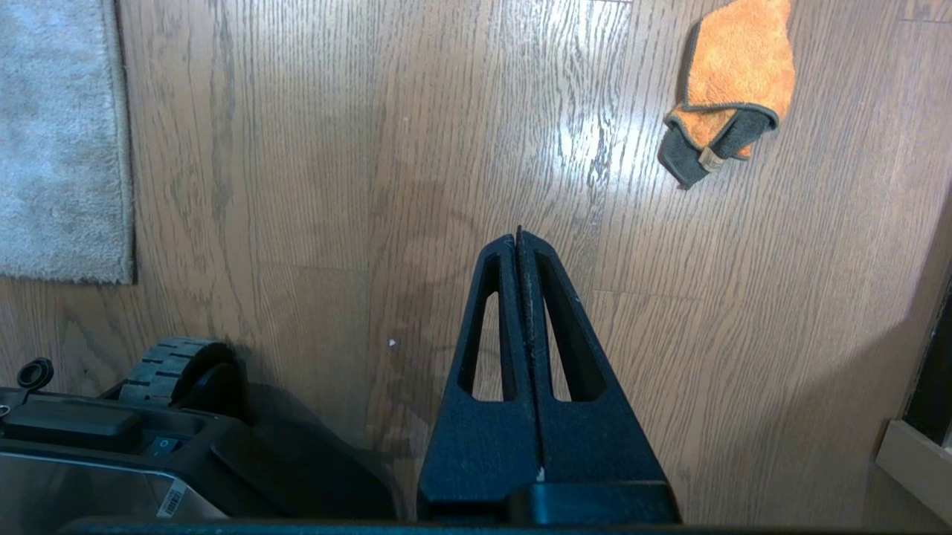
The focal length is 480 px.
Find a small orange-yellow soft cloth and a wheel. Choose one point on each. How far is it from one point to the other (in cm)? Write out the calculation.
Small orange-yellow soft cloth: pixel (738, 62), depth ≈ 43.6 cm
Wheel: pixel (180, 359), depth ≈ 47.2 cm
Offset in the image plane ≈ 60.7 cm
Depth offset = 47.2 − 43.6 = 3.6 cm
Total distance = √(offset in the image plane² + depth offset²) = √(60.7² + 3.6²) = 60.8 cm
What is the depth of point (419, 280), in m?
0.532
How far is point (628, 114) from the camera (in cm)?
48.0
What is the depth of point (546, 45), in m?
0.469
